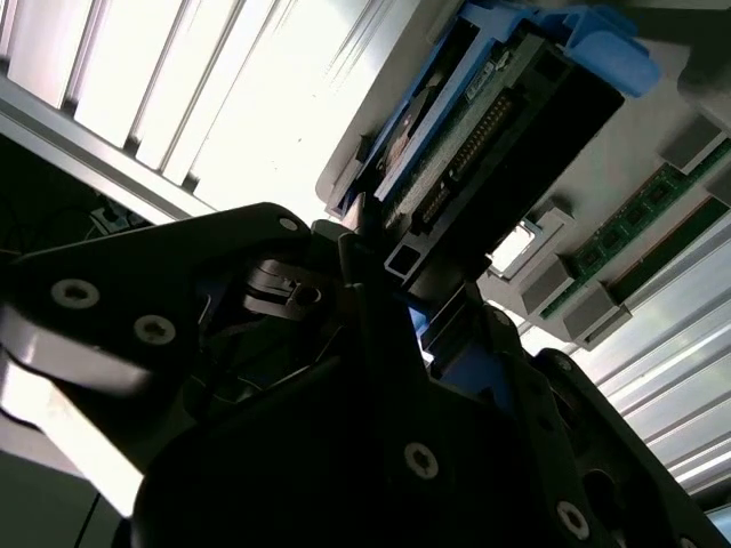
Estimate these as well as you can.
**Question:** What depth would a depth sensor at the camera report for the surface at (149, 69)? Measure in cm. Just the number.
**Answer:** 24.8

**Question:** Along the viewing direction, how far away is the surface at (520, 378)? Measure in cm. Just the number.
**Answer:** 9.5

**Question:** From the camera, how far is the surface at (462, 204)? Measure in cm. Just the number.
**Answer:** 12.5

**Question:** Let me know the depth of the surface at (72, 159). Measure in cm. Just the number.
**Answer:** 27.4

